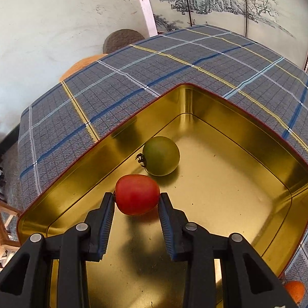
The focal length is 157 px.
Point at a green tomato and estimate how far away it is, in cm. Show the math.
Location: (161, 156)
Endpoints: (146, 142), (173, 171)
Size in the image = √((173 - 146)² + (171 - 142)²) = 40 px
True size ≈ 3.6 cm
Depth = focal length · true size / size in the image = 157 · 3.6 / 40 = 14.1 cm
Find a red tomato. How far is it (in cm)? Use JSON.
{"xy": [137, 194], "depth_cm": 10.8}
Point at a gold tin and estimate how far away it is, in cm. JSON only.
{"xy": [225, 208], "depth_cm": 12.3}
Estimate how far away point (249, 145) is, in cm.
13.0
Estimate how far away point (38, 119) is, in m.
0.285
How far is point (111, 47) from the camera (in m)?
1.223
